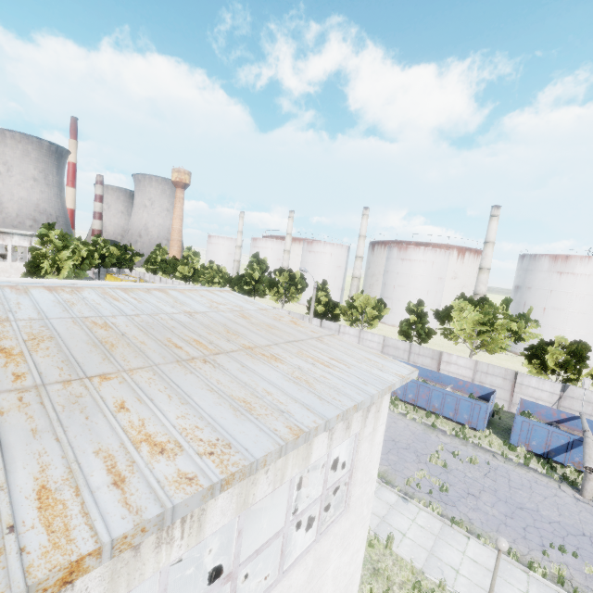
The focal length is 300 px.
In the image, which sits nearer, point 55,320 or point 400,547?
point 55,320

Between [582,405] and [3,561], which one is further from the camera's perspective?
[582,405]

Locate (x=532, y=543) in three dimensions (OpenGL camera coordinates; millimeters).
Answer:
(10047, -10521, -12633)

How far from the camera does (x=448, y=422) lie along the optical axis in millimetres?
22797

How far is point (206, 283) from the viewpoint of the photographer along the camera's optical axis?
189 feet

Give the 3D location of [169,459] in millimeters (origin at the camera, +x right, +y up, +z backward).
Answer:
(-1385, -1767, -3223)

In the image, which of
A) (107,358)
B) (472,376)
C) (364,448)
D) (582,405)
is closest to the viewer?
(107,358)

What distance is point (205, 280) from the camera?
5941cm

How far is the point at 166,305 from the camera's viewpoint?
28.8 feet

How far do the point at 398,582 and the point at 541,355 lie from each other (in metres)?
25.6

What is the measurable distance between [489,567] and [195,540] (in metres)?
13.7

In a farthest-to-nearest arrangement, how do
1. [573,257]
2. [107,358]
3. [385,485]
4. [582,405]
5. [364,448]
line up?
[573,257]
[582,405]
[385,485]
[364,448]
[107,358]

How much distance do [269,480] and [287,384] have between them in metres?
1.58

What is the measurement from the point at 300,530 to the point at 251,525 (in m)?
1.56

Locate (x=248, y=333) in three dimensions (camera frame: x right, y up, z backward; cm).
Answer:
(-127, -97, -786)

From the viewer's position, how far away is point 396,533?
12.3 meters

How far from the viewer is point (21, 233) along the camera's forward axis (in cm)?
4569

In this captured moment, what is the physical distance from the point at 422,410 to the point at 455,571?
45.8 ft

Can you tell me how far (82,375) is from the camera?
441 cm

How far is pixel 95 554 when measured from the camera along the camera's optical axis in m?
2.26

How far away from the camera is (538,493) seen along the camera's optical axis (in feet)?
52.1

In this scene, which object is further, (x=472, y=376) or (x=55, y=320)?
(x=472, y=376)

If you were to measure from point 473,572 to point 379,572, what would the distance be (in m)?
3.65
